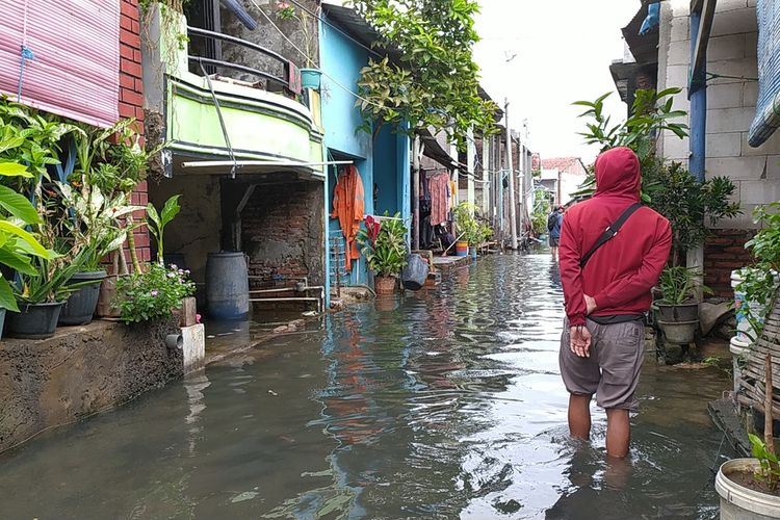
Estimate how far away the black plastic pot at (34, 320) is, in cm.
448.8
